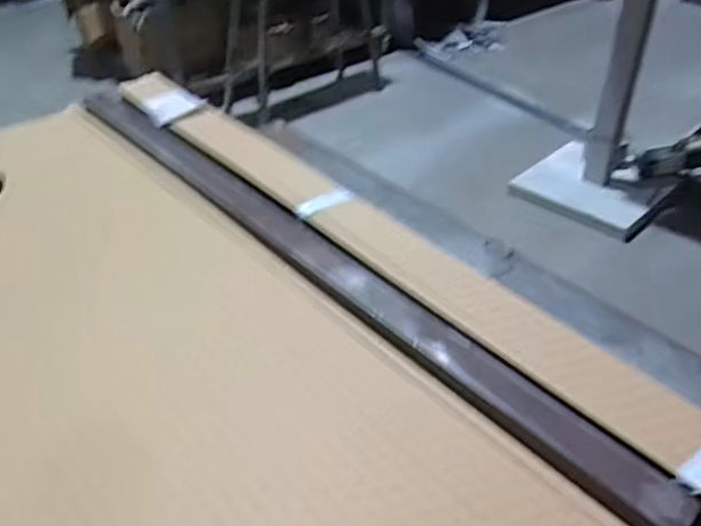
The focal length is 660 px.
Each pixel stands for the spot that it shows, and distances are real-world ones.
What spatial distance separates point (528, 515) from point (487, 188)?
6.757 feet

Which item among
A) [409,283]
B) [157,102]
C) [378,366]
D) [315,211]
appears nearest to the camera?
[378,366]

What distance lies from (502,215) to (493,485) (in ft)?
6.544

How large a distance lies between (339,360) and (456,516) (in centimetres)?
17.0

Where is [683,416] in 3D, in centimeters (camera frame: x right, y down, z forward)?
(27.0, 12.5, 55.4)

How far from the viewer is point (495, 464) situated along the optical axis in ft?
1.663

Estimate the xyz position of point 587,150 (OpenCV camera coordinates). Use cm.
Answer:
(85.2, -40.5, 243.8)

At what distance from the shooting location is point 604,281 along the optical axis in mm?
2269

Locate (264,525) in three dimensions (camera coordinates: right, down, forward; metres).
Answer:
(-0.062, 0.188, 0.473)

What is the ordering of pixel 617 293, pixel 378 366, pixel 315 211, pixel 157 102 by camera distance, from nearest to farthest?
pixel 378 366, pixel 315 211, pixel 157 102, pixel 617 293

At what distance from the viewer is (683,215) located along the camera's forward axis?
226.4 centimetres

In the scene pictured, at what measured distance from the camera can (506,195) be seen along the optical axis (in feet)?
7.940

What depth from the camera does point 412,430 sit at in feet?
1.758

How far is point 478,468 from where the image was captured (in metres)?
0.505

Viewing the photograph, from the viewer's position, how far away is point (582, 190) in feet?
7.624

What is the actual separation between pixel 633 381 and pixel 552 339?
75mm

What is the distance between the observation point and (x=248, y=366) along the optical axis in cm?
59.7

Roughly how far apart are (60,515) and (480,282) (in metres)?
0.420

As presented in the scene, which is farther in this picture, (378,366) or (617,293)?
(617,293)

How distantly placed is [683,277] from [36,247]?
197.7 centimetres

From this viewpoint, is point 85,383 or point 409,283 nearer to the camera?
point 85,383

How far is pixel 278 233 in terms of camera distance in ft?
2.389

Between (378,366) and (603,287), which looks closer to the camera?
(378,366)
